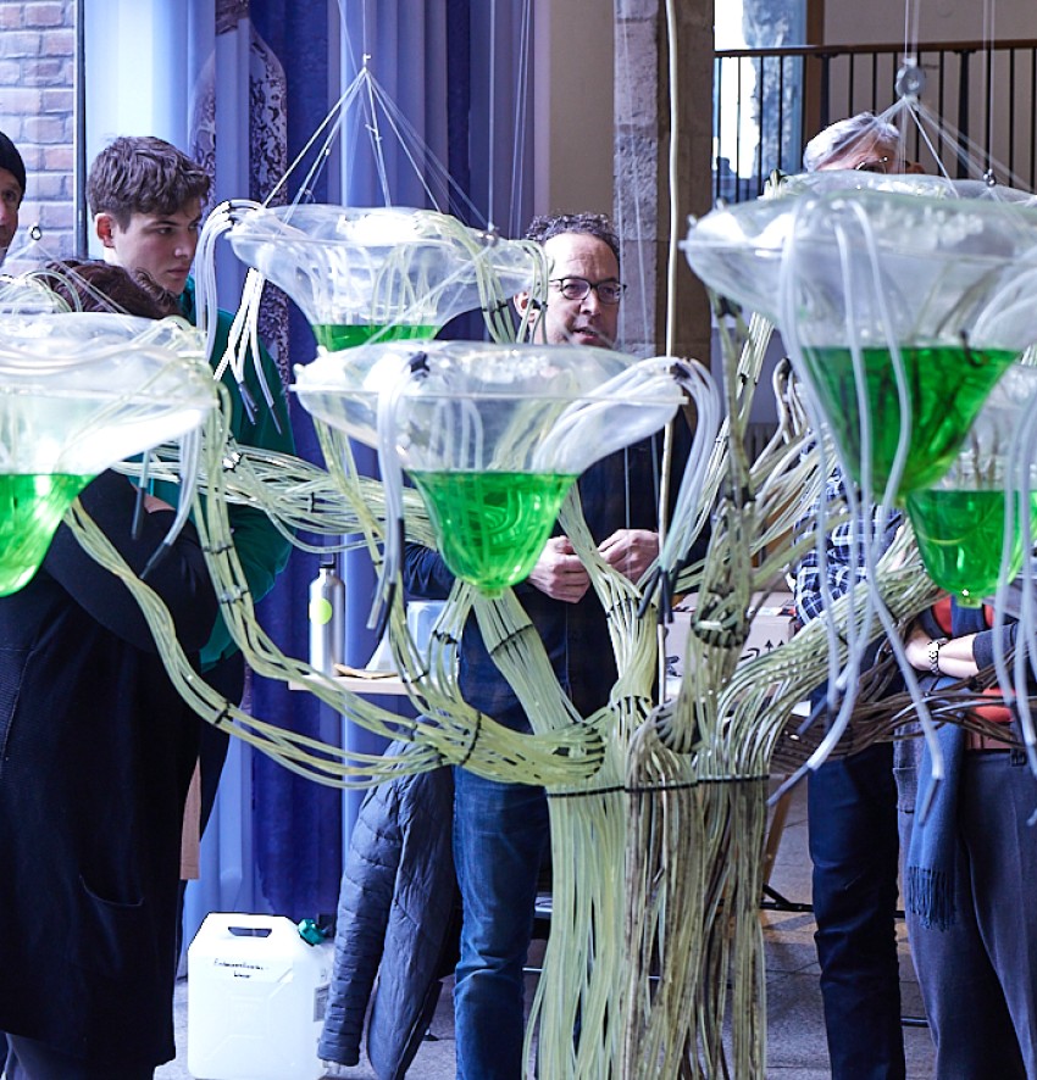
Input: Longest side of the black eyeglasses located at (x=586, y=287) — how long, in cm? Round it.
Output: 13 centimeters
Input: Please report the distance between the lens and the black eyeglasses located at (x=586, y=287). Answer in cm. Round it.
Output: 460 centimeters
